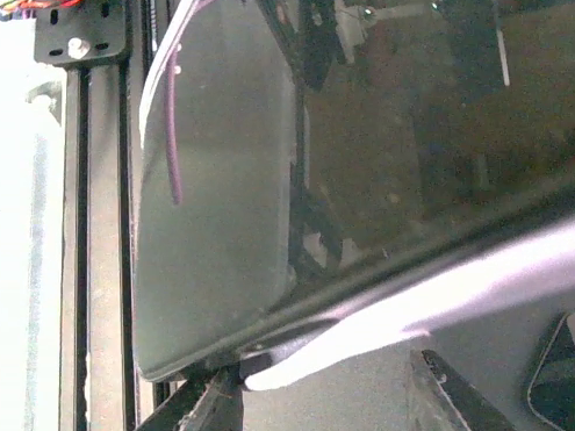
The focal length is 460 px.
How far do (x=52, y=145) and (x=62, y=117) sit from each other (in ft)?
0.076

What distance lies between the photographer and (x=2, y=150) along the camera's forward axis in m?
0.339

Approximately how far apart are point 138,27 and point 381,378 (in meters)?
0.320

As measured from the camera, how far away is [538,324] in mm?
272

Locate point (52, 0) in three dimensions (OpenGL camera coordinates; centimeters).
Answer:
(-18.5, 17.0, -36.7)

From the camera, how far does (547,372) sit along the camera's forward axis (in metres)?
0.261

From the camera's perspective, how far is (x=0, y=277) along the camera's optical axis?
307 millimetres

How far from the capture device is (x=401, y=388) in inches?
10.50

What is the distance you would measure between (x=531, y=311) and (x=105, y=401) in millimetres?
268

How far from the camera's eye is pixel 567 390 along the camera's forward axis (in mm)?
256

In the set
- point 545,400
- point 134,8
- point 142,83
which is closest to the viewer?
point 545,400

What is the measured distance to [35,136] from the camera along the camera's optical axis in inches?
13.42

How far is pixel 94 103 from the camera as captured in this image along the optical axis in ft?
1.144

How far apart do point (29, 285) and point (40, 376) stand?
0.195 ft

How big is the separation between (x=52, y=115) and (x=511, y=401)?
36.8cm

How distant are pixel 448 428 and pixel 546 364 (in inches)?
9.48

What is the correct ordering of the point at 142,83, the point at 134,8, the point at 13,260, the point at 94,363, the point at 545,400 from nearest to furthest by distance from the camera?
the point at 545,400 → the point at 94,363 → the point at 13,260 → the point at 142,83 → the point at 134,8

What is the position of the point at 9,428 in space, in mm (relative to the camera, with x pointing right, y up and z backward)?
(-165, -126, -276)

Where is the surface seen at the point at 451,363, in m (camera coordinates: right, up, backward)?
(0.099, -0.090, -0.269)

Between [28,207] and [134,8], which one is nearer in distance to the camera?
[28,207]

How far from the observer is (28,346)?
0.955 ft

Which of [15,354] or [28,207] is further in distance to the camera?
[28,207]

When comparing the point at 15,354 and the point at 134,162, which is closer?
the point at 15,354
